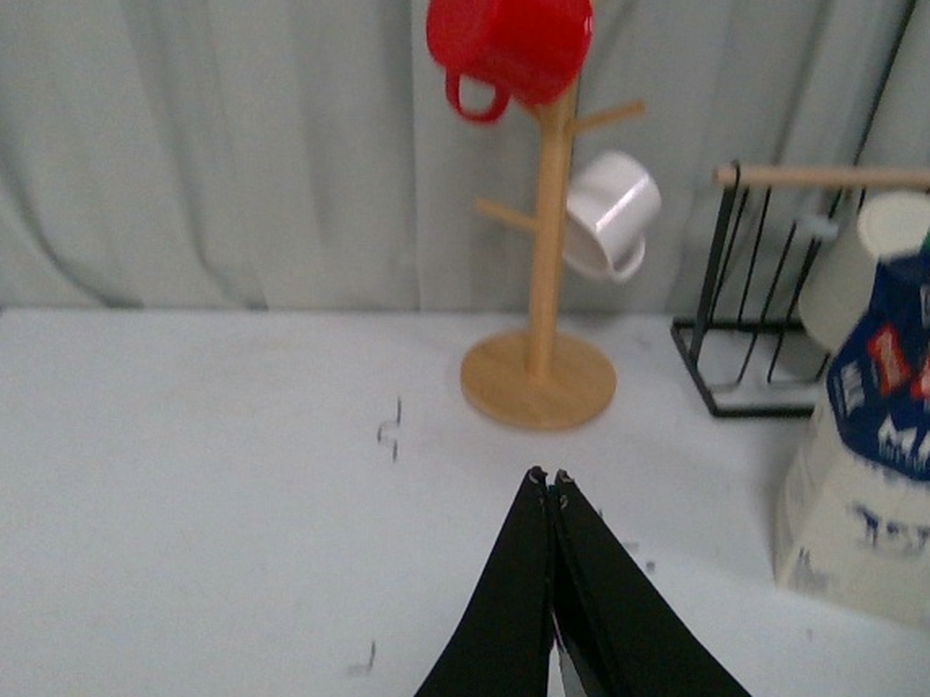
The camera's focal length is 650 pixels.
Prompt: How must the cup at [505, 23] translate in the camera frame (left/right, up/down, forward/back) to arrive where the wooden mug tree at [535, 378] is? Give it in centimeters.
Response: Right: 3.2 centimeters / down: 19.5 centimeters / forward: 18.3 centimeters.

Prompt: The cup at [505, 23] remains still. In the picture, must the small white mug at [614, 197] travel down or up to get to it?
Response: Up.

Prompt: Which vertical direction in the image is the rack at [748, 259] from the wooden mug tree at [535, 378]? Answer up or down.
Response: Up.

Prompt: Does the rack at [748, 259] have to shift right or left so it's in the horizontal middle of the photo?
Response: Left.

Prompt: Horizontal centring check: should the small white mug at [614, 197] move left or right, with the camera held still?
Response: Left.

